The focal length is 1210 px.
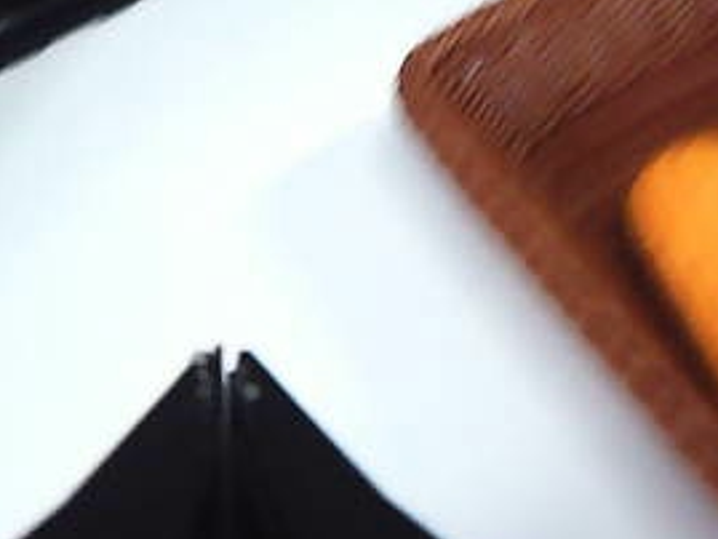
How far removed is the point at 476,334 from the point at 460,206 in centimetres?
6.1

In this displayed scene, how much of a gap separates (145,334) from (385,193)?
119 millimetres

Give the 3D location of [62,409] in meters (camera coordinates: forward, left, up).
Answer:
(0.496, 0.122, -0.058)

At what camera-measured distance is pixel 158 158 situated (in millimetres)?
561

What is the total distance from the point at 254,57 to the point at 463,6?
103 millimetres

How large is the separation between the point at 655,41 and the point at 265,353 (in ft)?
0.677

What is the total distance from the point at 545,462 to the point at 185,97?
249 millimetres

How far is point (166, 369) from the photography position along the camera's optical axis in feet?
1.634

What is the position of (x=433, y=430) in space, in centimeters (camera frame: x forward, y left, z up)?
(46.4, -2.7, -5.9)

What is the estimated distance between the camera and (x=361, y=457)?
0.463 meters

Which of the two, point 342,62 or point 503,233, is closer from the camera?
point 503,233

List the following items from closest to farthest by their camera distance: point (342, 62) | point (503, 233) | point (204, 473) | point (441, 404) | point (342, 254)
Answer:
point (204, 473), point (503, 233), point (441, 404), point (342, 254), point (342, 62)

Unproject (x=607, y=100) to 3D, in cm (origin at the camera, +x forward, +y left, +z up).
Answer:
(51.2, -10.2, 7.1)

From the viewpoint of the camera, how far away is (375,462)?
461mm

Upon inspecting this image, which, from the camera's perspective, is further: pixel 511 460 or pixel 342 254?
pixel 342 254

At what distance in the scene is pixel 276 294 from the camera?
50.8cm

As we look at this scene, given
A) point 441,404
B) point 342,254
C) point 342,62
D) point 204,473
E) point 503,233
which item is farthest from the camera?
point 342,62

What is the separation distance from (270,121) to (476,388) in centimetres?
16.7

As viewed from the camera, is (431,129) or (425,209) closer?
(431,129)

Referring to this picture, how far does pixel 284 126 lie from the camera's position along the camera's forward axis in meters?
0.558

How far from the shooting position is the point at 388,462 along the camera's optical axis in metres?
0.459

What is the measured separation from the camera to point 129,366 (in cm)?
50.2

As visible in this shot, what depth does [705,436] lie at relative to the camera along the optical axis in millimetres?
376
